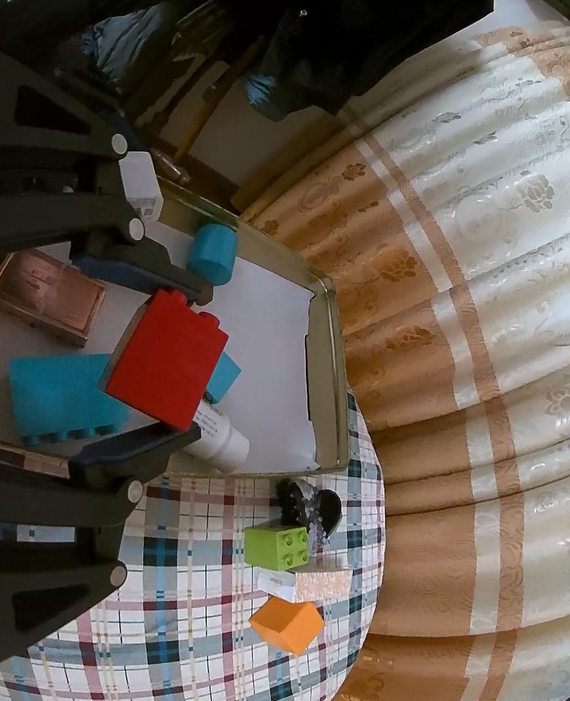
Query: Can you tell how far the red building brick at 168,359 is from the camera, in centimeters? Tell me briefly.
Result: That's 9.2 cm.
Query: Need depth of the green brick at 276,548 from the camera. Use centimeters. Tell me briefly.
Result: Depth: 17.6 cm.
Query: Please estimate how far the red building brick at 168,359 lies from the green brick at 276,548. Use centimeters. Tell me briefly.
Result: I get 16.1 cm.
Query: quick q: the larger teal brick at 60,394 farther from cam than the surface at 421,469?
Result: no
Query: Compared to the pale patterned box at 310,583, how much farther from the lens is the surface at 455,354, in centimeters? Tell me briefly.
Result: Around 27.2 cm deeper.
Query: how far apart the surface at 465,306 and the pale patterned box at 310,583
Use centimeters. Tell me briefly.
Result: ~39.7 cm
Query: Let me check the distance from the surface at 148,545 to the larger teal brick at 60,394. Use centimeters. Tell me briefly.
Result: approx 11.1 cm
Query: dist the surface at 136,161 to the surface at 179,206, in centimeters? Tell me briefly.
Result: roughly 7.1 cm
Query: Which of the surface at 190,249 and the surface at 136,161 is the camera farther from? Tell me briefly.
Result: The surface at 190,249 is farther.
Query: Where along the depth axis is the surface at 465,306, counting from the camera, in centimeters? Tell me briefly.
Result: I'd say 37.9 cm.
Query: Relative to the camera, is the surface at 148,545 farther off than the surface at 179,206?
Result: no
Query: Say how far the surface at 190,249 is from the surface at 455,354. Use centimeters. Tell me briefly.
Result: Looks like 43.3 cm.
